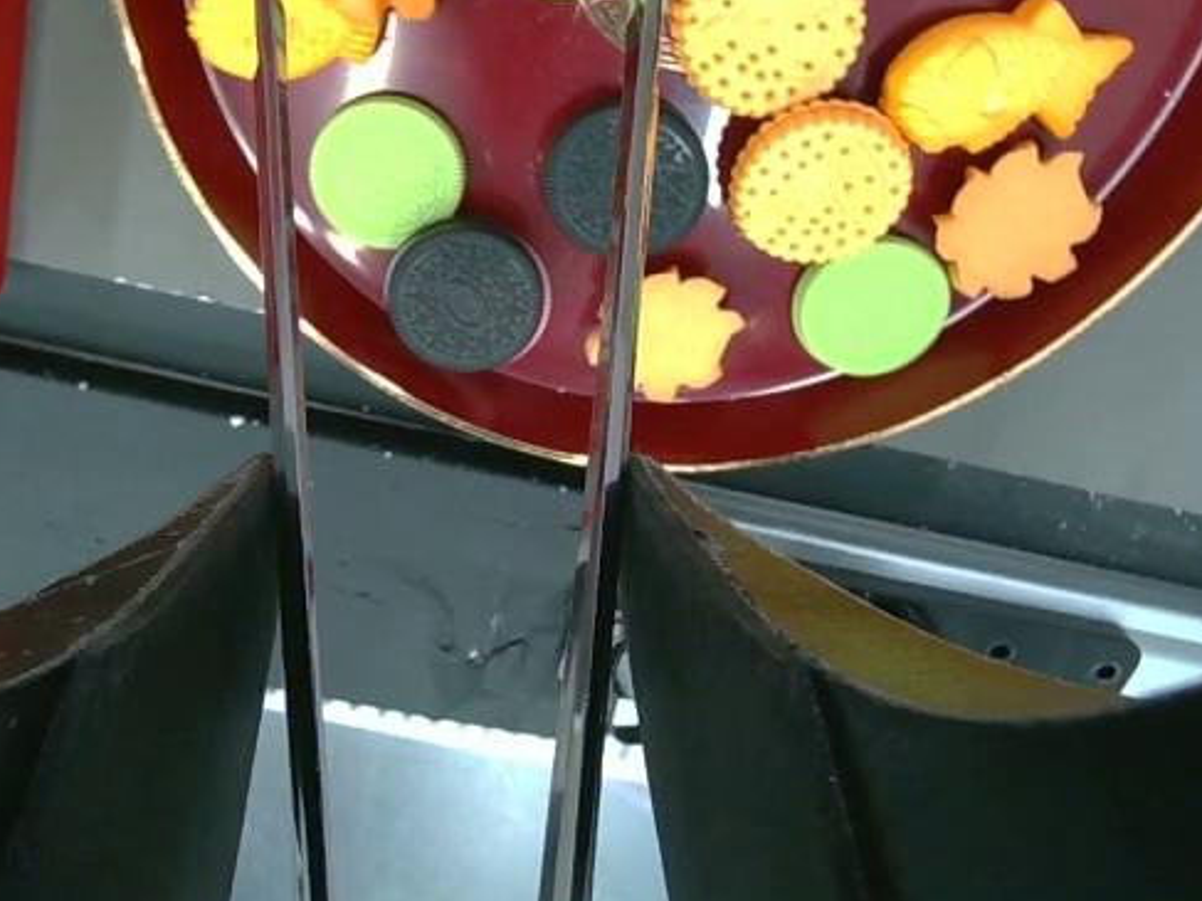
I'd like to know the width of the green cookie at (388,174). Roughly is fine. -> ~2 in
Checking: how far is the round orange cookie at (823,178) from the black cookie at (465,285)? Roughly is fine. -> ~4 in
how wide the round orange cookie at (823,178) is? Roughly is fine. -> ~2 in
Determine whether the black cookie at (465,285) is narrower than 3.7 in. -> yes
Checking: how far is the round orange cookie at (823,178) from my camera right now? Roughly is fine. -> ~10 in
